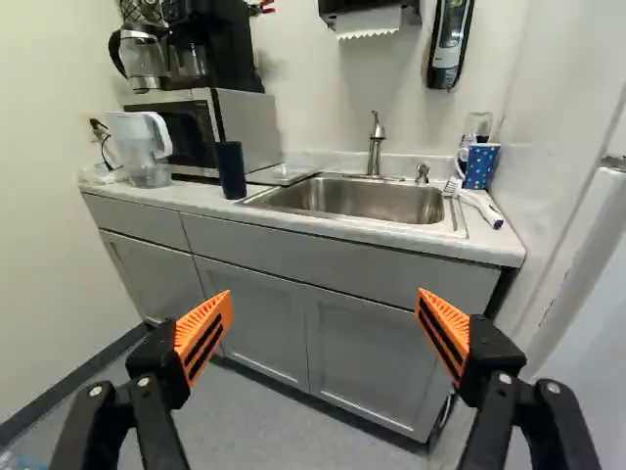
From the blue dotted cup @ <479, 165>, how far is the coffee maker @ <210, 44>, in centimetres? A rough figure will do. 100 cm
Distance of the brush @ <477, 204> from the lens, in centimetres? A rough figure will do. 62 cm
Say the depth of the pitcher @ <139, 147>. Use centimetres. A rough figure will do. 78 cm
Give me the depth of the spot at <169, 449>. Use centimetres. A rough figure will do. 8 cm
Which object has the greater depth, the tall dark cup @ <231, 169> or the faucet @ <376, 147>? the faucet
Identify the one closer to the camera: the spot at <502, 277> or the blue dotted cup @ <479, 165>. the spot at <502, 277>
